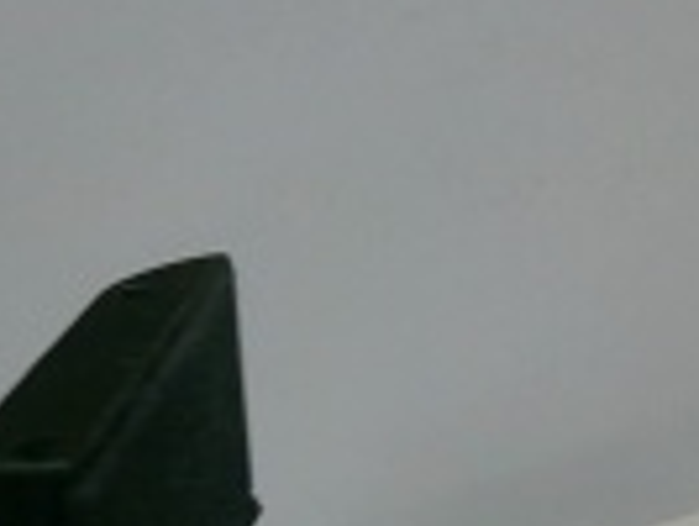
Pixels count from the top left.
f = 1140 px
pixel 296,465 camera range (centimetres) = 25.9
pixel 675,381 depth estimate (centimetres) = 26.0
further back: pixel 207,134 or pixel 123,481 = pixel 207,134
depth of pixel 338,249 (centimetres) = 30.0
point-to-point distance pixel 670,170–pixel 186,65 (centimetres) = 14.5
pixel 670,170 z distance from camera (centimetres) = 30.3
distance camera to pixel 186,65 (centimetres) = 35.3
